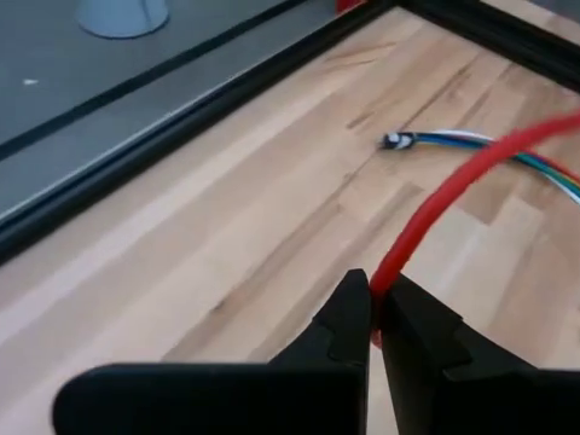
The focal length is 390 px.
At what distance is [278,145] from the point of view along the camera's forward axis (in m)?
0.394

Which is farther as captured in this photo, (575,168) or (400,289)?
(575,168)

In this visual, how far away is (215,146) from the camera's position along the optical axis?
1.276 ft

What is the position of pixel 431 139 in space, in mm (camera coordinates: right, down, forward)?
(147, -81, 393)

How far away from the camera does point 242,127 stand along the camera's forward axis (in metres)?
0.406

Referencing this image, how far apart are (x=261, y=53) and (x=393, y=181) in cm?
171.4

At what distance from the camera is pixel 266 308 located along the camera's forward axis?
11.64 inches

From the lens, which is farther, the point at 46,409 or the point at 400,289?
the point at 46,409

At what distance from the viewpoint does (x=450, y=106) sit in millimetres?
441

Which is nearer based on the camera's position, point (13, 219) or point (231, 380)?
point (231, 380)

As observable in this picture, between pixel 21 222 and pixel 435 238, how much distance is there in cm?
33.2

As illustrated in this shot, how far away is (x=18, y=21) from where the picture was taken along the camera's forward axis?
6.359 ft

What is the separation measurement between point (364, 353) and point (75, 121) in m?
1.758

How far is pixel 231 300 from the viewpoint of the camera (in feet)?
0.981

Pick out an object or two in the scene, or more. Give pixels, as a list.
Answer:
- red cord (447, 190)

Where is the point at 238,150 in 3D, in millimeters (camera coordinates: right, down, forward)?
(-49, -65, 387)

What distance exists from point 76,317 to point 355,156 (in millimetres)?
272

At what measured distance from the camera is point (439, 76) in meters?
0.475
